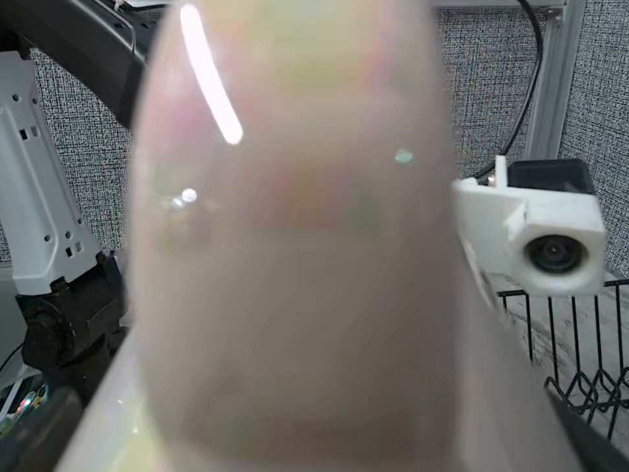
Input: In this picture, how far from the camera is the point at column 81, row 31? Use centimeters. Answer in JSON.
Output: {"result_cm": 27.2}
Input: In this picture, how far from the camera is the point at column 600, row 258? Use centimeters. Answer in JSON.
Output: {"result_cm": 16.8}
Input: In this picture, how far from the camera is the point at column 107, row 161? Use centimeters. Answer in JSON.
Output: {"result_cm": 68.6}
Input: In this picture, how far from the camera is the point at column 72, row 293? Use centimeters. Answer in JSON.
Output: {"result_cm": 40.0}
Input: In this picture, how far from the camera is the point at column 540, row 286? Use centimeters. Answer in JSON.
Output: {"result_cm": 18.2}
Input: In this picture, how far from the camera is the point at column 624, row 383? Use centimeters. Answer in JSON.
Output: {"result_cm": 52.8}
